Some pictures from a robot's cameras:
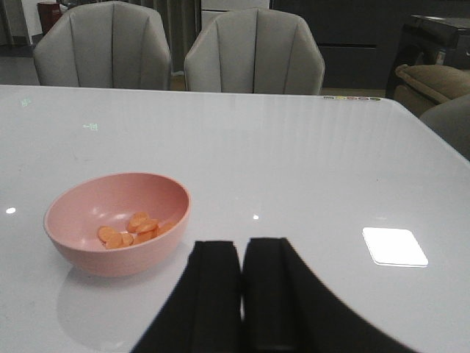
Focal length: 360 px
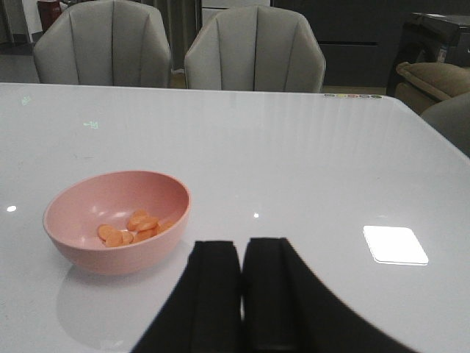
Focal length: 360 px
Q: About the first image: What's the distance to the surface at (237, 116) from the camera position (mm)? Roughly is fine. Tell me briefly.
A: Somewhere near 753 millimeters.
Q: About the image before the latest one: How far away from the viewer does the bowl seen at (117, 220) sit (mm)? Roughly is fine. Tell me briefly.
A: The depth is 410 millimeters.
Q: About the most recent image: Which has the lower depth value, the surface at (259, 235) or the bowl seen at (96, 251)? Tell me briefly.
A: It's the bowl seen at (96, 251).
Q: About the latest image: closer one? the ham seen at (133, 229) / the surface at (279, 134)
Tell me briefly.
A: The nearer one is the ham seen at (133, 229).
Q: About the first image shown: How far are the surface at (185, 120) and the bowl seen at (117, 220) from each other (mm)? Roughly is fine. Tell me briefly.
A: The distance is about 357 millimeters.
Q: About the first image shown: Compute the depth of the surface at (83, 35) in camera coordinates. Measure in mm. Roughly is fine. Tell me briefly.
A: Somewhere near 1310 millimeters.
